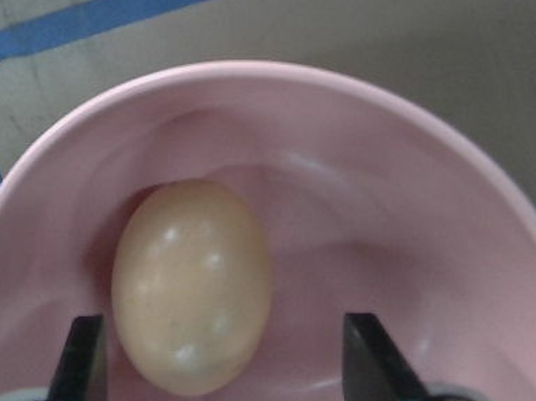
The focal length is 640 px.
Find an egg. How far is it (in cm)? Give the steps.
Pixel: (190, 268)
Edges: (191, 181), (191, 394)
Size in the image = 394 - 181 = 213 px
Actual size ≈ 5.6 cm
Depth = focal length · actual size / size in the image = 640 · 5.6 / 213 = 16.8 cm
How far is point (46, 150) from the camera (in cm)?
14.0
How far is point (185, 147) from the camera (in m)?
0.18
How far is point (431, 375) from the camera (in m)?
0.16
